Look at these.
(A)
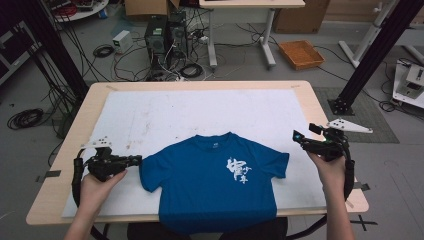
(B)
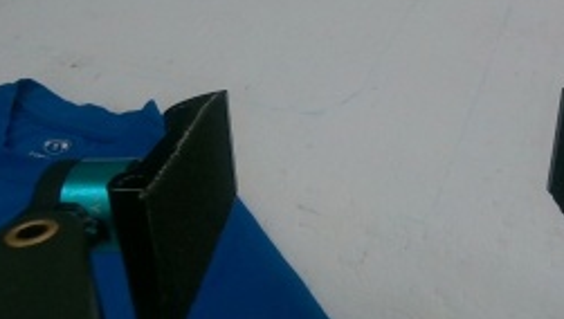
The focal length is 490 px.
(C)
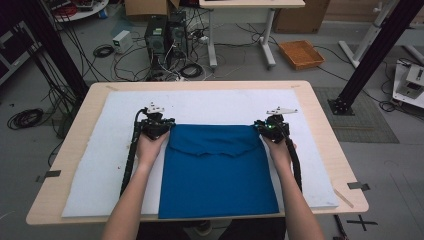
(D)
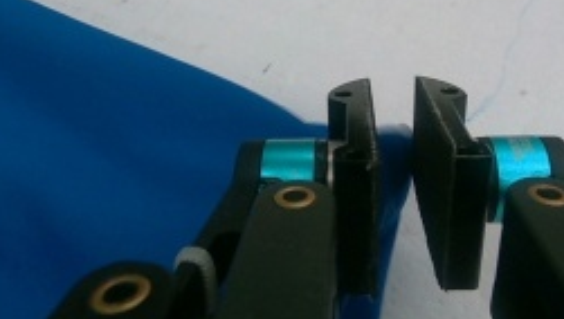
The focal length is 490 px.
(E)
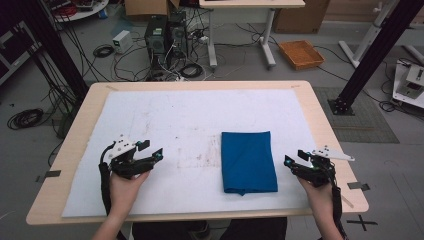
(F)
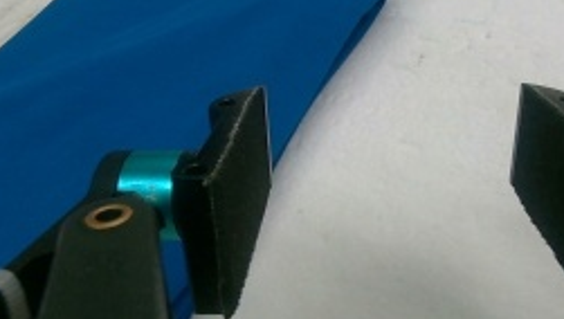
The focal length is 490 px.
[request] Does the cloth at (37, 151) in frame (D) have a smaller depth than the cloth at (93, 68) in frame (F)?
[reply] yep
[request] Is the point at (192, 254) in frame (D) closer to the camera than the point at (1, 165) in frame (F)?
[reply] yep
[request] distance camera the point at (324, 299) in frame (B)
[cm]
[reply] 21.9 centimeters
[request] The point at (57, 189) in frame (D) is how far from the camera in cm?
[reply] 15.1 centimeters
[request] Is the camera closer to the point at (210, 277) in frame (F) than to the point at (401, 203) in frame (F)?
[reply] yep
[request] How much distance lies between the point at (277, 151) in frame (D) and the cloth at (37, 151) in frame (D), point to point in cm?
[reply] 10.8 centimeters
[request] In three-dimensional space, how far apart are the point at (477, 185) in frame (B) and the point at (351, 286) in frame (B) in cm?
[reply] 8.3 centimeters
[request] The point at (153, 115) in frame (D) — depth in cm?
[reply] 17.0 centimeters
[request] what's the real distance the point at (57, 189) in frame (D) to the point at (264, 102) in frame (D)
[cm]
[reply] 6.6 centimeters
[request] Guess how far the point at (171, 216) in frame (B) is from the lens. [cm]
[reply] 8.3 centimeters
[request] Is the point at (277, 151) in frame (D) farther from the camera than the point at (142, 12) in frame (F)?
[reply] nope
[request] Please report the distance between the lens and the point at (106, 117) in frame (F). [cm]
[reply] 20.4 centimeters
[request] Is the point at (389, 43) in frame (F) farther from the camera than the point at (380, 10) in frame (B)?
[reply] nope
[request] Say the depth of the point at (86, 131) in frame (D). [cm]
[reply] 17.1 centimeters
